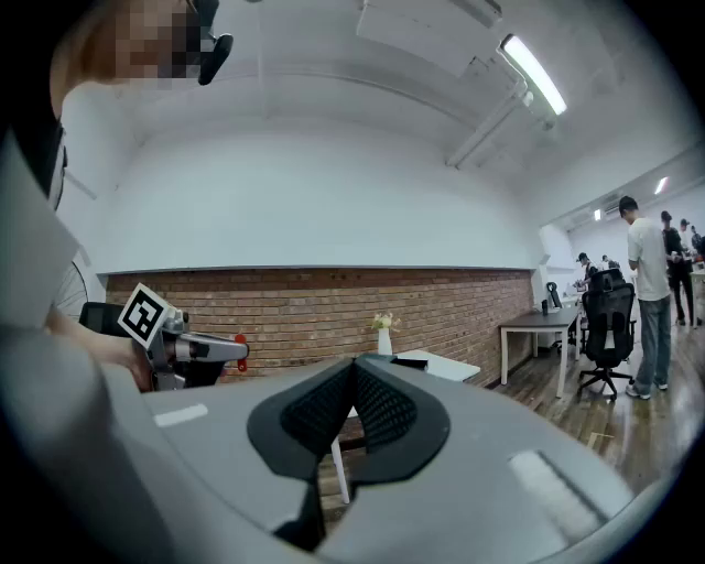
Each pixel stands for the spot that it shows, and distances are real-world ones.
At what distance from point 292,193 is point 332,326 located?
1.033 metres

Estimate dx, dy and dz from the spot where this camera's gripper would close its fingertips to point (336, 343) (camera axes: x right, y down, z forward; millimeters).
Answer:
(-123, 406, 1043)

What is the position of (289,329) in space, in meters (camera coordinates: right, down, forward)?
(-0.457, 0.352, 1.090)

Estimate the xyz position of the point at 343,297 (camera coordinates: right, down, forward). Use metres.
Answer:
(-0.085, 0.137, 1.226)

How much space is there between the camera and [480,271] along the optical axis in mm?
1659

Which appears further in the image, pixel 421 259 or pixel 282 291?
pixel 421 259

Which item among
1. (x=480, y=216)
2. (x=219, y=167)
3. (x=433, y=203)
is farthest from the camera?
(x=480, y=216)

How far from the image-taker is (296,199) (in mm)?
1123

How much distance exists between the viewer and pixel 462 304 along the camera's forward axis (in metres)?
1.495

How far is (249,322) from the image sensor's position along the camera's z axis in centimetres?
103.3

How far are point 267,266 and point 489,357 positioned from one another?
2.361 meters

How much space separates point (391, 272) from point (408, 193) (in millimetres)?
773

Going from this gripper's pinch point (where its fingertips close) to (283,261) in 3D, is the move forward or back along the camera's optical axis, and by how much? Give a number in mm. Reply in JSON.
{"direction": "forward", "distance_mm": 924}

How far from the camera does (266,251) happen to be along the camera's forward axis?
3.318ft

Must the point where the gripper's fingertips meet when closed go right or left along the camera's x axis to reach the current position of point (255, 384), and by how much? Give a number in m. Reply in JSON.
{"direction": "left", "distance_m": 0.041}

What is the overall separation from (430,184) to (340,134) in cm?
105.0

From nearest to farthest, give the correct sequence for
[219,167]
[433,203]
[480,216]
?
[219,167]
[433,203]
[480,216]

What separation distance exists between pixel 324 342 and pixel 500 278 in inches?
88.57

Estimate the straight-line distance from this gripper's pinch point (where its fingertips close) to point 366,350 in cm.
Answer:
118.9

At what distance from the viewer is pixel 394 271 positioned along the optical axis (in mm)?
1373

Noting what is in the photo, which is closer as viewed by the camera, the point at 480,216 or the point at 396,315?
the point at 396,315

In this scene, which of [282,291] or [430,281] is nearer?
[282,291]

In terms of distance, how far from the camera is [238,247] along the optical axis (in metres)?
0.968

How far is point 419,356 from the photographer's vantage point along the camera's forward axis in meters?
1.110

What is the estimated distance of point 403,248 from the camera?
1272 millimetres

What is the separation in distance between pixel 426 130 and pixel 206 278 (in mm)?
2819

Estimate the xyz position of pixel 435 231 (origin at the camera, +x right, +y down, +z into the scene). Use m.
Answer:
(0.739, -0.435, 1.398)
